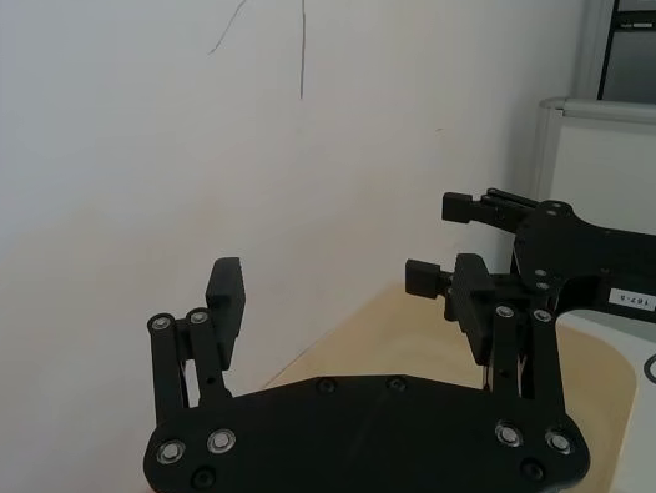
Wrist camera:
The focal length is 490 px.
Q1. Along the optical axis, what's the offset from the spot at pixel [554, 479] to the spot at pixel [19, 325]?
A: 9.8 centimetres
B: 15.0 centimetres
C: 6.4 centimetres
D: 23.0 centimetres
A1. B

Q2. Find the depth of the spot at pixel [230, 8].
A: 29.1 centimetres
B: 20.2 centimetres
C: 14.1 centimetres
D: 9.8 centimetres
A2. A

Q3. Which one is closer up, the spot at pixel [381, 275] or the spot at pixel [573, 132]?
A: the spot at pixel [381, 275]
B: the spot at pixel [573, 132]
A3. A

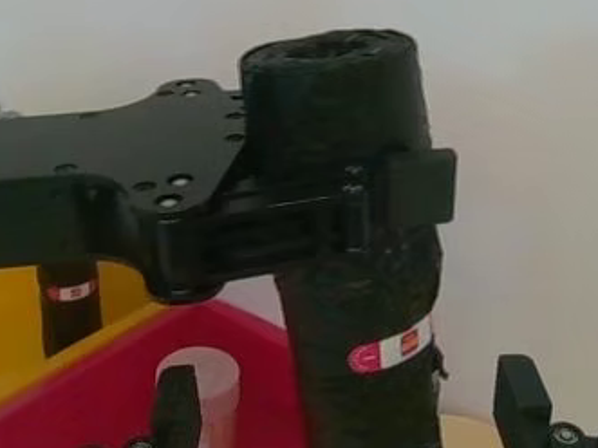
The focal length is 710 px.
Q4. Along the optical axis, what's the offset from the spot at pixel [474, 364] to the spot at pixel [94, 94]?
A: 12.2 centimetres
B: 6.1 centimetres
A4. A

Q5. Find the depth of the spot at pixel [17, 416].
A: 40.9 centimetres
B: 26.7 centimetres
A5. A

Q6. Which one is closer up, the spot at pixel [233, 261] or the spot at pixel [24, 432]?
A: the spot at pixel [24, 432]
B: the spot at pixel [233, 261]
A6. B

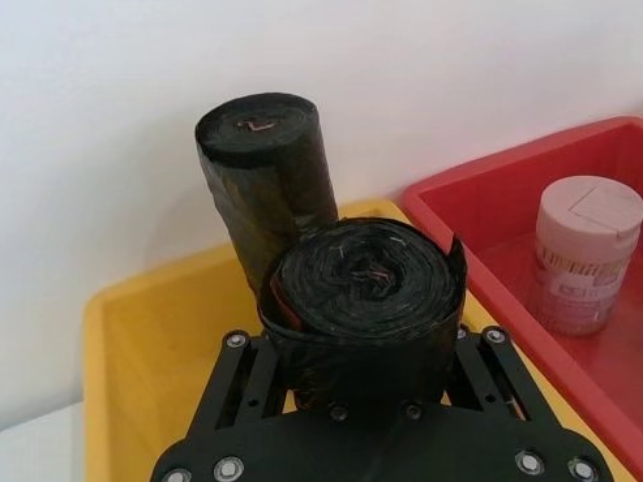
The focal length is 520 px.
Q7. Along the optical axis, what's the offset from the spot at pixel [129, 11] to the spot at pixel [616, 239]?
A: 2.2 centimetres
B: 3.8 centimetres
A7. B

Q8. Find the depth of the spot at pixel [637, 16].
A: 15.3 centimetres
B: 32.3 centimetres
C: 68.1 centimetres
A8. B

Q9. Which one is closer up, the spot at pixel [484, 366] or the spot at pixel [162, 70]?
A: the spot at pixel [484, 366]
B: the spot at pixel [162, 70]
A9. A

